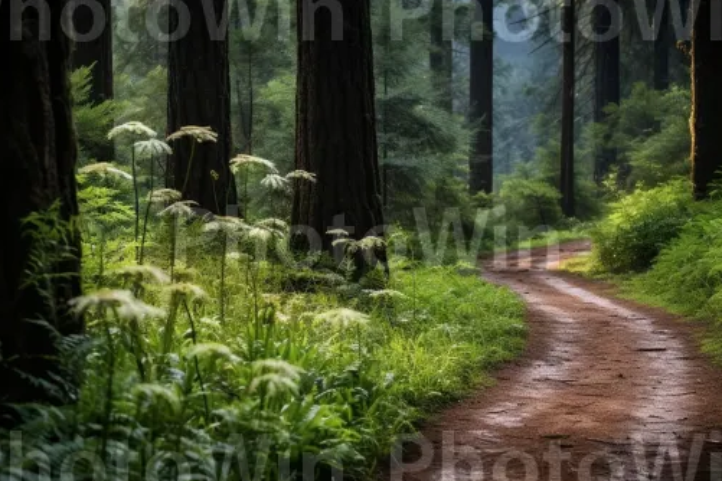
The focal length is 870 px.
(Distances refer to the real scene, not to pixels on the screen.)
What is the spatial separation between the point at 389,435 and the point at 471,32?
20877 mm

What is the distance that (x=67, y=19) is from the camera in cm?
459

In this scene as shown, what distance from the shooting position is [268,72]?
1975cm

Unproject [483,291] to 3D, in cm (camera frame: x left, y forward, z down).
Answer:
(-162, 1145, 68)

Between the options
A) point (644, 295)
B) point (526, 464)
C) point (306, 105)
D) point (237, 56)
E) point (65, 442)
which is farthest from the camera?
point (237, 56)

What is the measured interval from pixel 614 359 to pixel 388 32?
1076cm

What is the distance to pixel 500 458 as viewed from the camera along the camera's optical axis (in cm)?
549

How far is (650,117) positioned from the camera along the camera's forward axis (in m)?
26.8

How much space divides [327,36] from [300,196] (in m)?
1.85

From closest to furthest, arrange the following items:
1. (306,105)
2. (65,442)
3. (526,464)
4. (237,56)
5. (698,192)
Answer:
(65,442) → (526,464) → (306,105) → (698,192) → (237,56)

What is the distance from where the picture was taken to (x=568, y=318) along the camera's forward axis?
10816 mm

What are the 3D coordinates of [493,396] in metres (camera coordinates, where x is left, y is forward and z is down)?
(-1.08, 7.06, 1.27)

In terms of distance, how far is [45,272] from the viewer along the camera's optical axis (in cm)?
420

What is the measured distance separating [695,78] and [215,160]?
851 cm

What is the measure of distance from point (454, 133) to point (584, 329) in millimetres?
8412

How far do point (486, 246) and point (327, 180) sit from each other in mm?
13528

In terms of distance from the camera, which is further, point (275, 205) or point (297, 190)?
point (275, 205)

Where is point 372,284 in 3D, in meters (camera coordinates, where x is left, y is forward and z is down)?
(-0.13, 9.51, 0.48)

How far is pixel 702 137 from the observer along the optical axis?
1469cm

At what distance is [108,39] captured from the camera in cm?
1320

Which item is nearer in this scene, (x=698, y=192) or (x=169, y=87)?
(x=169, y=87)

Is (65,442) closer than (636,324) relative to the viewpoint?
Yes

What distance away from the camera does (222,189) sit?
10633mm
